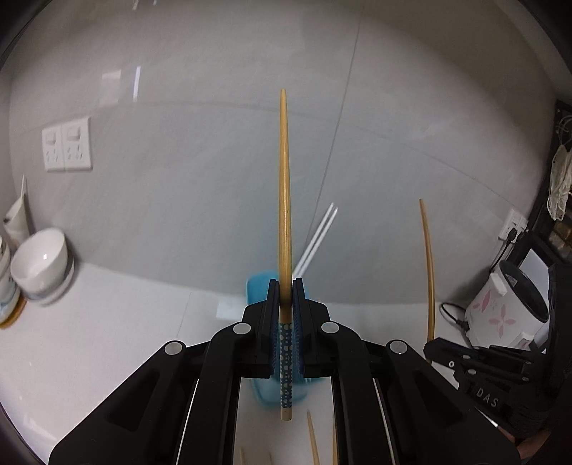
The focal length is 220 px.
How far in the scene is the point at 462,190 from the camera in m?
0.308

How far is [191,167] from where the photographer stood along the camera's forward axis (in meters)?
0.280

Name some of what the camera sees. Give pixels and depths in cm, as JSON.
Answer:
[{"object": "blue-dotted chopstick", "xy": [284, 200], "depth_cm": 13.2}]

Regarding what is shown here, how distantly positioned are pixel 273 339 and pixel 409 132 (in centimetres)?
32.2

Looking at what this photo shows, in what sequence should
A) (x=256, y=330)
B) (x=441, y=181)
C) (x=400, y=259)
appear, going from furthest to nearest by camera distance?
(x=400, y=259) > (x=441, y=181) > (x=256, y=330)

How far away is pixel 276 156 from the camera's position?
0.916ft

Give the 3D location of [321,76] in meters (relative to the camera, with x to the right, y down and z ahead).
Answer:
(0.048, -0.199, 0.220)

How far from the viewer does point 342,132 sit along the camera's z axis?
10.34 inches

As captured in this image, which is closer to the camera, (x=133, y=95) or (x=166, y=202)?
(x=133, y=95)

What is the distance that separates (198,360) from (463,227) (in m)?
0.507

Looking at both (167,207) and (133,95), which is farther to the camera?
(167,207)

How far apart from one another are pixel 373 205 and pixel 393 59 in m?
0.229

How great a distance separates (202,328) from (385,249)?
0.359m

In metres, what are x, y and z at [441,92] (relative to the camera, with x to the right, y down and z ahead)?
(0.240, -0.217, 0.217)

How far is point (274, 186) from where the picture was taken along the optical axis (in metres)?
0.303

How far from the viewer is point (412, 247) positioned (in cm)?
37.3

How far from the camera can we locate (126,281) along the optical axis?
1.240ft

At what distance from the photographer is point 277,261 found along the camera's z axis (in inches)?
14.72
